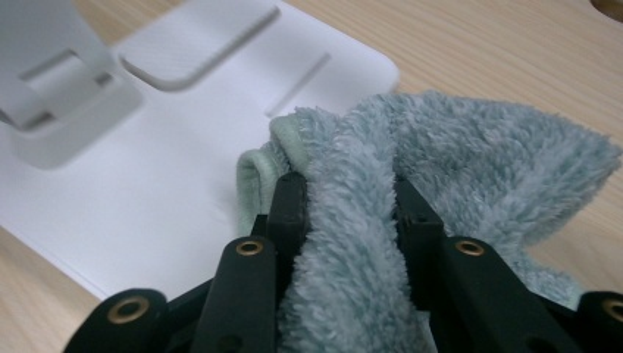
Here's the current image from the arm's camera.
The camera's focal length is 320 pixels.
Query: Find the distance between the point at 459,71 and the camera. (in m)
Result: The camera is 0.202 metres from the point at 459,71.
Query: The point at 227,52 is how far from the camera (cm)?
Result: Close to 16.0 centimetres.
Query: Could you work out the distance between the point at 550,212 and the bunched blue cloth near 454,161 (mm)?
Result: Close to 32 millimetres.
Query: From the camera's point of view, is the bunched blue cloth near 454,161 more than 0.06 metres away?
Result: Yes
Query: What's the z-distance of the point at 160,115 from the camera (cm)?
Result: It's about 13.5 centimetres away.
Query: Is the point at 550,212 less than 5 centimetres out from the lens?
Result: No
